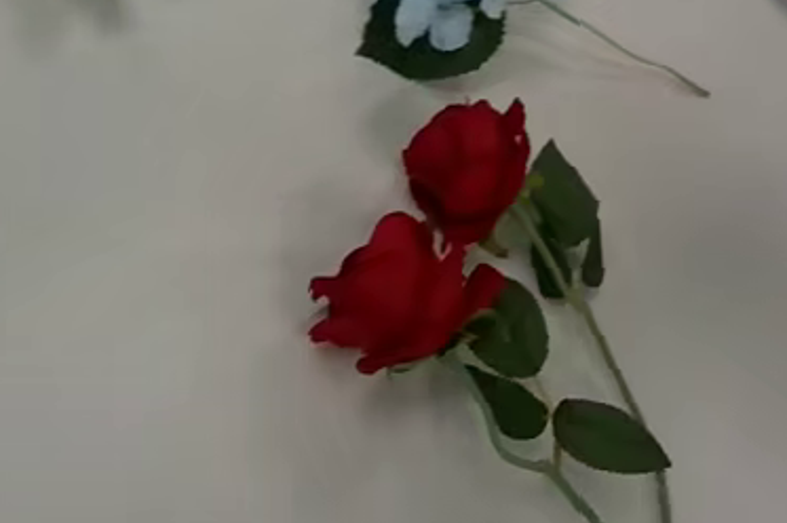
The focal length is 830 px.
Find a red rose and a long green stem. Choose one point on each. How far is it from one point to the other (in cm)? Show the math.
Red rose: at (395, 296), depth ≈ 37.7 cm
Long green stem: at (517, 211), depth ≈ 49.0 cm
Gap across the image ≈ 8.0 cm
Depth gap = 49.0 - 37.7 = 11.3 cm
Total distance = √(gap across the image² + depth gap²) = √(8.0² + 11.3²) = 13.8 cm
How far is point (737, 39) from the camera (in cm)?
74.5
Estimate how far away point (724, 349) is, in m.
0.549
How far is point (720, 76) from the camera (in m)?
0.702
